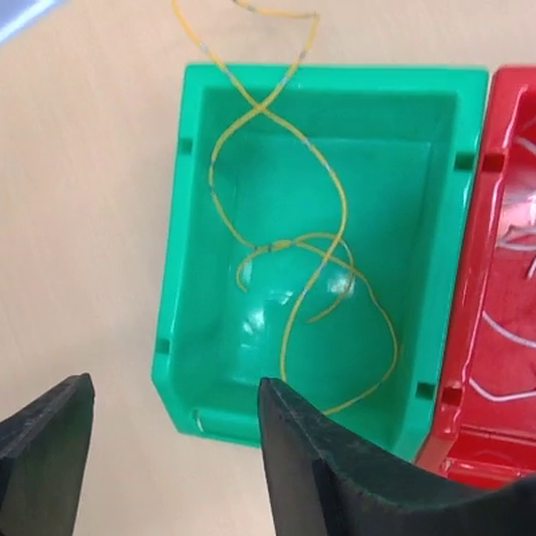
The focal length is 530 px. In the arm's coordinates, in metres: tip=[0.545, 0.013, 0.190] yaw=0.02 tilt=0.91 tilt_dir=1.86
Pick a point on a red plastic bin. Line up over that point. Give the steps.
Red plastic bin: pixel (483, 442)
Spot straight below the gripper: (274, 351)
Error right in the image ≈ 0.106 m
Error up in the image ≈ -0.043 m
Image right, in the arm's axes = (cos(yaw), sin(yaw)) = (cos(0.02), sin(0.02)) = (1.000, 0.020)
Image up, in the arm's axes = (-sin(yaw), cos(yaw)) = (-0.020, 1.000)
Move = error right × image right + error up × image up = 0.106 × (1.000, 0.020) + (-0.043) × (-0.020, 1.000) = (0.107, -0.041) m
Target = tip + move = (0.545, 0.013) + (0.107, -0.041) = (0.652, -0.028) m
Length of the move = √(0.107² + (-0.041)²) = 0.115 m
Lined up before the move (within 0.02 m)? 0.115 ≥ 0.02, so no
